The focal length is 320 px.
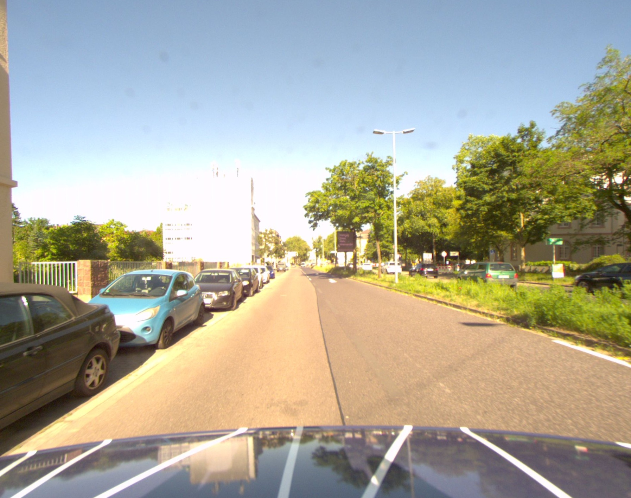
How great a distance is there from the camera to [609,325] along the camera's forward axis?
6.15 m

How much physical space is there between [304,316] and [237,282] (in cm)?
323

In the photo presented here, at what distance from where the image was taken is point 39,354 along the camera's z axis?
303 cm

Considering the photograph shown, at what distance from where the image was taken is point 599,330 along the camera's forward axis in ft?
17.1

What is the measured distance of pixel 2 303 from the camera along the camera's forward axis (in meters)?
3.05

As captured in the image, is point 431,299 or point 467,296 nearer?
point 467,296

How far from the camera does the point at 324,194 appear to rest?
33565 mm

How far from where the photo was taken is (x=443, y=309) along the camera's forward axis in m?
10.4

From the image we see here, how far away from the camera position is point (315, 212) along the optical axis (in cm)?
3275

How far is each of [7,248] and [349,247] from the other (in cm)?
3475

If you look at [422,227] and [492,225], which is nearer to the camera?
[492,225]

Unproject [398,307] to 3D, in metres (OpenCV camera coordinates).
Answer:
(2.93, 2.07, 11.38)

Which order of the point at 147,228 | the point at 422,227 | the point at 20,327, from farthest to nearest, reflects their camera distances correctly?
the point at 422,227
the point at 147,228
the point at 20,327

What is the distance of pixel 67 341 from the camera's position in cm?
344

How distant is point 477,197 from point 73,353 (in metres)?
32.4

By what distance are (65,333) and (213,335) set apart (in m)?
4.29

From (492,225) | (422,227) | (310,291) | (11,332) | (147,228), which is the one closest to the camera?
(11,332)

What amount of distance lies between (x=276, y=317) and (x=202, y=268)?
15.7 metres

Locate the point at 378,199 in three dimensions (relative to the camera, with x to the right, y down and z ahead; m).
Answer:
(4.58, -3.54, 23.78)

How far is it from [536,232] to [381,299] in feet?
62.6

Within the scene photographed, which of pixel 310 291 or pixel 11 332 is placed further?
pixel 310 291

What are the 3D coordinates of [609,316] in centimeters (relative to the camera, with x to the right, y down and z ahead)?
(646, 150, 732)

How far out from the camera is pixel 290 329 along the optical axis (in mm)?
8037
